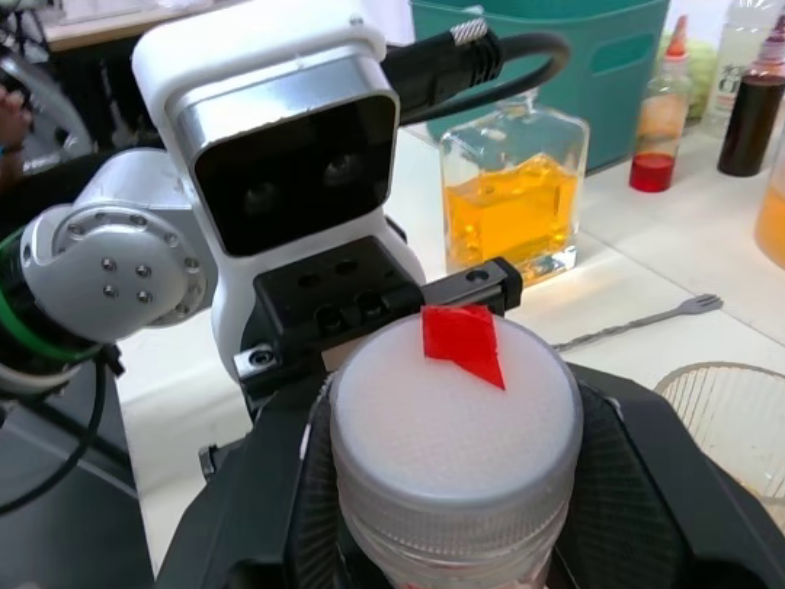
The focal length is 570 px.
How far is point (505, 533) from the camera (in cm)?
7.5
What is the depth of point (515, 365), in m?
0.085
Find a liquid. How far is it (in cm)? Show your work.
Position in the image: (512, 214)
Edges: (447, 219), (573, 219)
Size in pixels = 573 - 447 = 126 px
True size ≈ 9.5 cm
Distance = focal length * true size / size in pixels = 570 * 9.5 / 126 = 43.0 cm
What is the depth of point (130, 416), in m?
0.362
